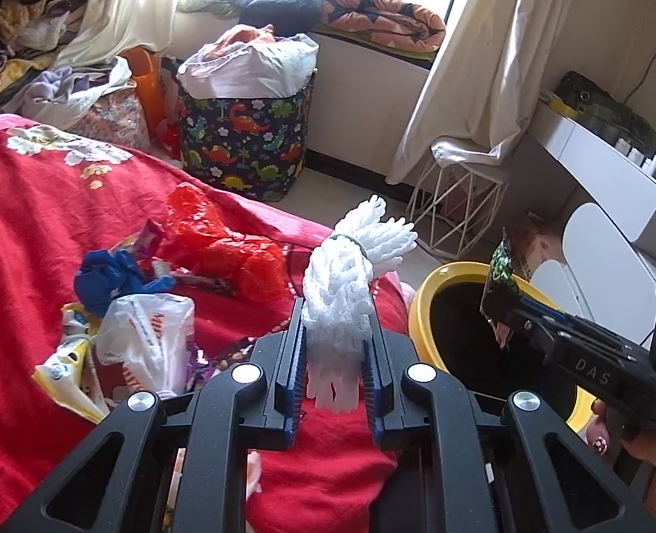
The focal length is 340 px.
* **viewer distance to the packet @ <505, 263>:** 0.194 m
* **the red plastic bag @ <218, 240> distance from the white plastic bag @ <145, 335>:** 0.125 m
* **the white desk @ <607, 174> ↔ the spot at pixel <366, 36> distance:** 1.081 m
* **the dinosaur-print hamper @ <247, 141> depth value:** 1.112 m
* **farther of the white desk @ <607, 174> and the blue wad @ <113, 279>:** The white desk
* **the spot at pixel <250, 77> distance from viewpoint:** 0.952 m
